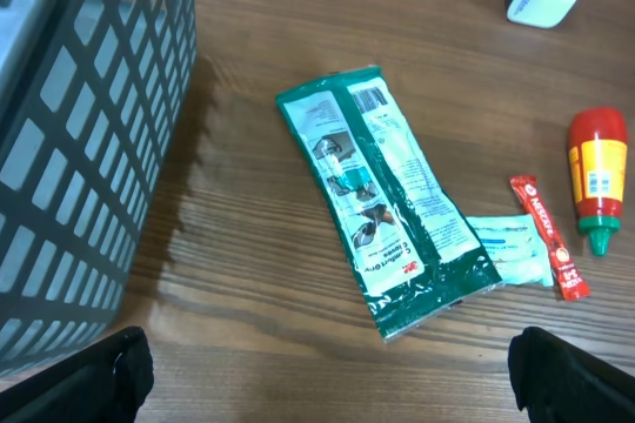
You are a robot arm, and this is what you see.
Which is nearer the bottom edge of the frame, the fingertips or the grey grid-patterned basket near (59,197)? the fingertips
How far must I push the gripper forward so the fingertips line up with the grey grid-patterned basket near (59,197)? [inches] 4.1 in
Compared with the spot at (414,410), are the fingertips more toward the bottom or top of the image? top
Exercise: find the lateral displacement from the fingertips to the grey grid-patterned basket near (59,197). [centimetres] left by 14.1 cm
